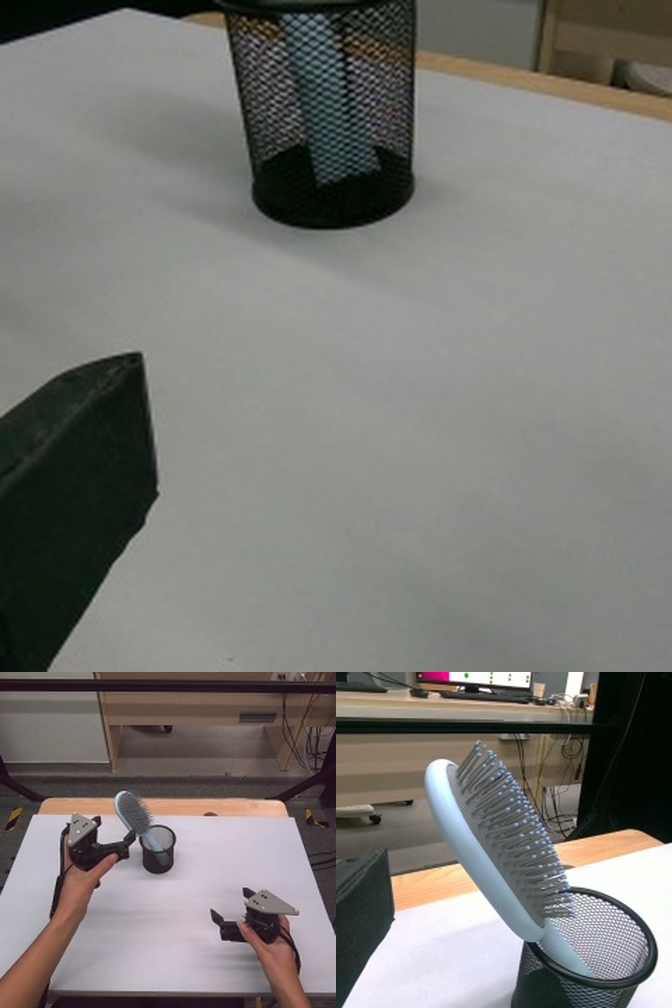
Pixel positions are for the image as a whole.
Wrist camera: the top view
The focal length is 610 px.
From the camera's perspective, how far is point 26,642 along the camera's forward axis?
6.4 centimetres

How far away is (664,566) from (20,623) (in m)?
0.152

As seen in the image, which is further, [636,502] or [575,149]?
[575,149]

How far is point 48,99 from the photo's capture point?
0.437m

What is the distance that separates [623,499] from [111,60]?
493 mm

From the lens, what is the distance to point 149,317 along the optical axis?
0.248 meters

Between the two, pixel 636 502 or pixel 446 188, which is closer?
pixel 636 502

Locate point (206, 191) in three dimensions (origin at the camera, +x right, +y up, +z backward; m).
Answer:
(-0.067, 0.075, -0.323)

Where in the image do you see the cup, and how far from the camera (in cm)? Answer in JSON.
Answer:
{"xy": [332, 112], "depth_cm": 25.3}

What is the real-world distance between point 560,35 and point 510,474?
4.772ft

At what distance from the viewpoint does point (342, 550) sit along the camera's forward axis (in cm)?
16.6

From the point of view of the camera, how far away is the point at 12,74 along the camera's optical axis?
0.481 meters

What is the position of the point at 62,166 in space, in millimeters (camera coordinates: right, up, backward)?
(-153, 96, -355)

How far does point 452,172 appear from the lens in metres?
0.322

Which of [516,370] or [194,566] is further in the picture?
[516,370]

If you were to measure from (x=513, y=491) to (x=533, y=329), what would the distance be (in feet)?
0.242

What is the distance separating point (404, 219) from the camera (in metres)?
0.290

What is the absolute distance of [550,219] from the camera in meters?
0.282
